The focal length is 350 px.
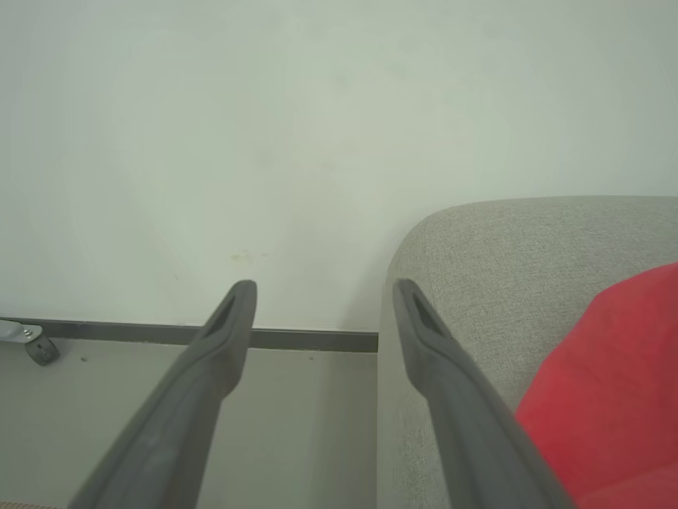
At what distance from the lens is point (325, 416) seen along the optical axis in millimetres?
524

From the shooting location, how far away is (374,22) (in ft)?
1.151

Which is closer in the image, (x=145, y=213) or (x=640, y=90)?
(x=640, y=90)

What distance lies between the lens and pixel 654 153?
37.5 centimetres

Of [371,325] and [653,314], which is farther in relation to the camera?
[371,325]

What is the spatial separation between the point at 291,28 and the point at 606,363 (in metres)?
0.390

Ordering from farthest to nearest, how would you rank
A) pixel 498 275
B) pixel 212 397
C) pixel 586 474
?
pixel 498 275
pixel 586 474
pixel 212 397

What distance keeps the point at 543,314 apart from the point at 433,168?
0.252 m

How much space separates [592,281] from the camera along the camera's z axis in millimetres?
225

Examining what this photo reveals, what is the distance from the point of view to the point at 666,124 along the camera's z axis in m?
0.358

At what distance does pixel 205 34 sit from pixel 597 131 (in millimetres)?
431

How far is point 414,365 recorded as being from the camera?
0.086 m

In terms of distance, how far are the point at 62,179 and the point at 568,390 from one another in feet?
2.097

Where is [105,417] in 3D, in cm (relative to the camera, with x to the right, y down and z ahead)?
(-38.8, 27.0, 54.7)

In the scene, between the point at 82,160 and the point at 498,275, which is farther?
the point at 82,160

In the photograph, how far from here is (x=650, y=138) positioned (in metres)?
0.368

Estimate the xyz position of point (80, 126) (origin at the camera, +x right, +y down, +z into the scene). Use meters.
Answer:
(-0.337, -0.167, 0.453)

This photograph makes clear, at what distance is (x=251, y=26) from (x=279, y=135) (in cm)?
11.0

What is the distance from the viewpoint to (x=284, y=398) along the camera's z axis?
1.824ft

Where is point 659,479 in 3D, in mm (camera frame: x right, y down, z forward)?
(100, 69, 96)

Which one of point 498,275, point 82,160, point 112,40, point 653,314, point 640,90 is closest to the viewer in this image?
point 653,314

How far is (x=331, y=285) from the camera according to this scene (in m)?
0.548

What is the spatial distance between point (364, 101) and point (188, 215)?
0.295 m
